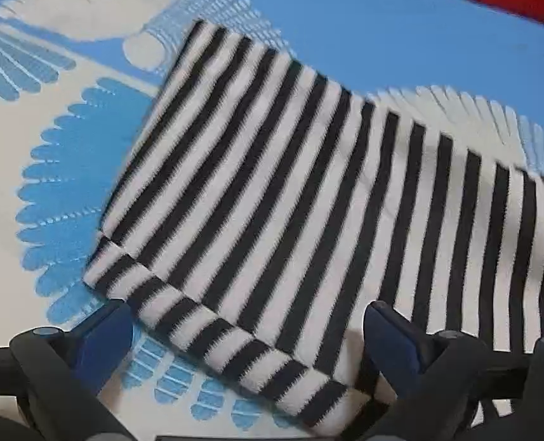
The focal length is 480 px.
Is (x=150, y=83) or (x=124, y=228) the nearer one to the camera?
(x=124, y=228)

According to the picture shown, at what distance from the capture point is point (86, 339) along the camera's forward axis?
0.116m

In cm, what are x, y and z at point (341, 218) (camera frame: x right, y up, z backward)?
(3.3, 0.1, -22.2)

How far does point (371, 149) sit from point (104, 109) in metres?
0.155

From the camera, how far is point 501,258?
206mm

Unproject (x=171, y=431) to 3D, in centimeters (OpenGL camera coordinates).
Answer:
(-3.6, -7.8, -15.9)

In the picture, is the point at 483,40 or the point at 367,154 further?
the point at 483,40

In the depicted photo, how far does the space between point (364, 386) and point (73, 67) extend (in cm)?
26.0

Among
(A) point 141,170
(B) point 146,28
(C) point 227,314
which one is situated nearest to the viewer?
(C) point 227,314

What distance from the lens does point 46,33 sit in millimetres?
305

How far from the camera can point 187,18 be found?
0.345m

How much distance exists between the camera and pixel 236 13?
36.1 cm

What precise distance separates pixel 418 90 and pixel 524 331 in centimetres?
20.6

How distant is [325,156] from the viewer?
0.244 m

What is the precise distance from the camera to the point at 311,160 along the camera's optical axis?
241 millimetres

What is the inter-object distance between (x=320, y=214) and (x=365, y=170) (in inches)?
1.49

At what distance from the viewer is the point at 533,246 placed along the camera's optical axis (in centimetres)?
20.6
